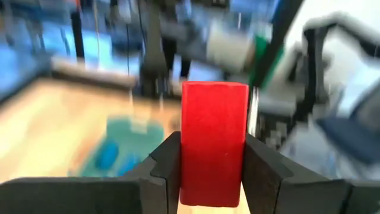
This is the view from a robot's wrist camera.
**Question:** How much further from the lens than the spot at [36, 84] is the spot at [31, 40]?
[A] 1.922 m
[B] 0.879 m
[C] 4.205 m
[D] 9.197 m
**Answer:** A

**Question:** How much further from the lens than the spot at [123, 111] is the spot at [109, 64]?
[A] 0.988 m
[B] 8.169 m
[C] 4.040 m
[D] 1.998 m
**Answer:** D

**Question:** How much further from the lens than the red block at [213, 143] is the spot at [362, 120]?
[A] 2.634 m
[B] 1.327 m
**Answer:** B

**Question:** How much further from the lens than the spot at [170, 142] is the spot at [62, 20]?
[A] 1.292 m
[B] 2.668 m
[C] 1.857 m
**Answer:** B

